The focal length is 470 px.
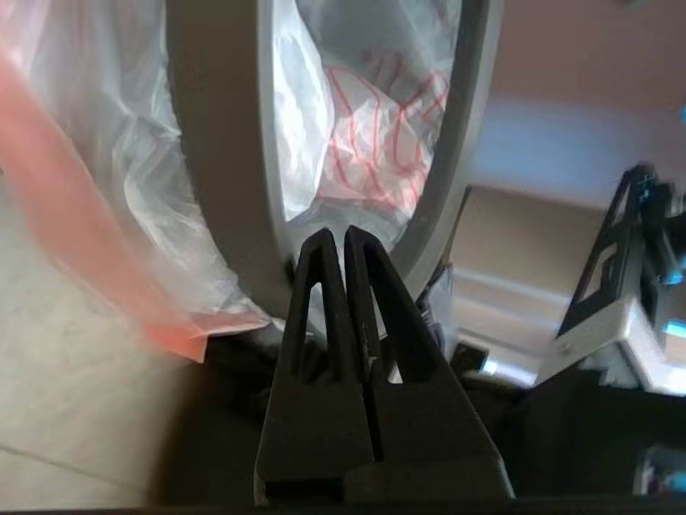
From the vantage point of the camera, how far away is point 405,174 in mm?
276

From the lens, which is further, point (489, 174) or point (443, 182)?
point (489, 174)

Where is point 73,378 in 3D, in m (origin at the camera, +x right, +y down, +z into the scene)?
(-0.251, 0.113, 0.404)

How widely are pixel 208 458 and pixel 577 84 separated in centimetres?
113.3

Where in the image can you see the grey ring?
[221,143]

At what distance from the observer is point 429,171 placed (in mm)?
280

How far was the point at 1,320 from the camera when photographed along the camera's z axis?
33.1cm

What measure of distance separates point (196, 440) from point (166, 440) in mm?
41

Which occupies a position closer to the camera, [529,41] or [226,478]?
[226,478]

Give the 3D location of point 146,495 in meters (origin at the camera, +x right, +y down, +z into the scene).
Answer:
(-0.241, 0.291, 0.537)

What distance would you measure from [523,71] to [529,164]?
244 millimetres

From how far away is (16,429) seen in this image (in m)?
0.365

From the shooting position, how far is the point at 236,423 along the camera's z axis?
0.518 metres

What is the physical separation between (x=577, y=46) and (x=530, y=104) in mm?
163

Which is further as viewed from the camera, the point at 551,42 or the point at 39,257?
the point at 551,42

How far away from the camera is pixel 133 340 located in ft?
1.513

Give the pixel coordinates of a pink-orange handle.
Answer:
(51, 186)

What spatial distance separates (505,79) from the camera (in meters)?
1.194

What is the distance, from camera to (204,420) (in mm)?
544
